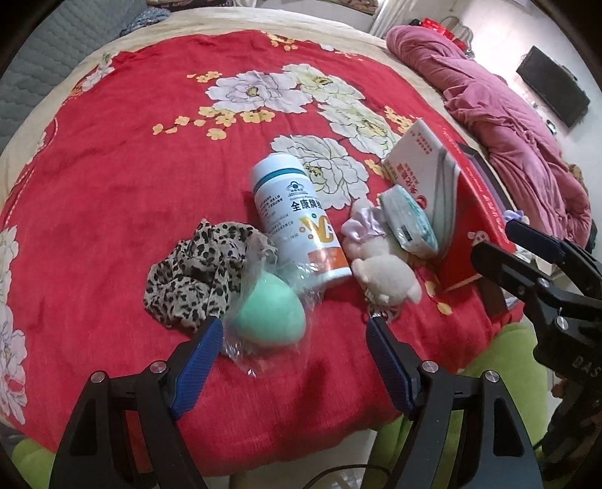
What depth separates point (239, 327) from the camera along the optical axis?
124 millimetres

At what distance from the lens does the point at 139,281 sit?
0.473 feet

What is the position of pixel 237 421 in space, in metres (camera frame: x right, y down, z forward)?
(-0.040, 0.110, 0.124)

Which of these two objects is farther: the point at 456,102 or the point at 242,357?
the point at 456,102

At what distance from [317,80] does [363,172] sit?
10.17 inches

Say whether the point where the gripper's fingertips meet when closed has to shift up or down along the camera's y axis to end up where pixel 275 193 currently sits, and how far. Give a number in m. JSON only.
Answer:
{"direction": "up", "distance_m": 0.082}

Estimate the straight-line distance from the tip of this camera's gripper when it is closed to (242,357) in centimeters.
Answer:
4.8

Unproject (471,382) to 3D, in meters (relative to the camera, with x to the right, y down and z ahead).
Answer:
(0.070, 0.050, 0.063)

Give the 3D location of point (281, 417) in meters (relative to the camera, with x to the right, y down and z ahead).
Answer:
(-0.011, 0.109, 0.131)

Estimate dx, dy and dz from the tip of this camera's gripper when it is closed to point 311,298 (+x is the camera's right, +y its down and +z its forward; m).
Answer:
(0.009, -0.008, 0.015)

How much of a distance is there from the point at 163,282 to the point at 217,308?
0.166 ft

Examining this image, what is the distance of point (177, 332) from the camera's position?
139 millimetres

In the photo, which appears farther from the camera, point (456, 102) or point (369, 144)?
point (456, 102)

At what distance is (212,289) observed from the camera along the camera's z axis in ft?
0.47

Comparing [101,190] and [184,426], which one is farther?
[101,190]

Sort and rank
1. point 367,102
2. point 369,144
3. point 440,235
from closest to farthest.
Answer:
point 440,235
point 369,144
point 367,102

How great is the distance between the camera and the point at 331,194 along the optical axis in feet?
0.72

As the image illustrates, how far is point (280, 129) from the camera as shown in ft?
0.81

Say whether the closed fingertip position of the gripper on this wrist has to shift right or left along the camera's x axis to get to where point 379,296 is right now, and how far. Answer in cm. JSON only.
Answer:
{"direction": "right", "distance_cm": 6.0}

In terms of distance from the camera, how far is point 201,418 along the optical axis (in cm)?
11.8

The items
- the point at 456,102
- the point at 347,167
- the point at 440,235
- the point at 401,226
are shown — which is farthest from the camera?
the point at 456,102

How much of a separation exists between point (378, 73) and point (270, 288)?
2.181 feet

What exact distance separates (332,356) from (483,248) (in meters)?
0.12

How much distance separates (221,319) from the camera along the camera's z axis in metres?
0.14

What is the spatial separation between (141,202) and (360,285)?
7.86 inches

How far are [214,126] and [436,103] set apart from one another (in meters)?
0.74

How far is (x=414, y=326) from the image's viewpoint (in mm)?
175
